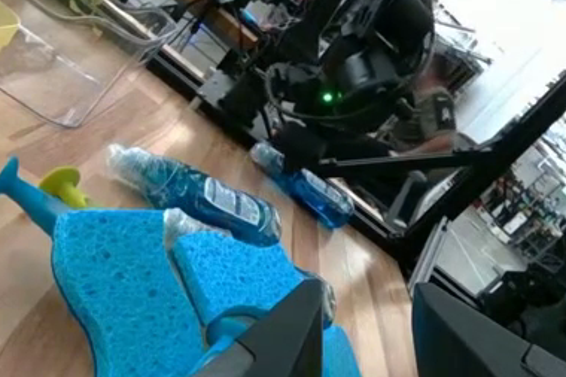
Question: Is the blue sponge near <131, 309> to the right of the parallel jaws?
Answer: No

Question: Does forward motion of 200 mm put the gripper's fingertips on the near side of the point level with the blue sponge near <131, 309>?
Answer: No

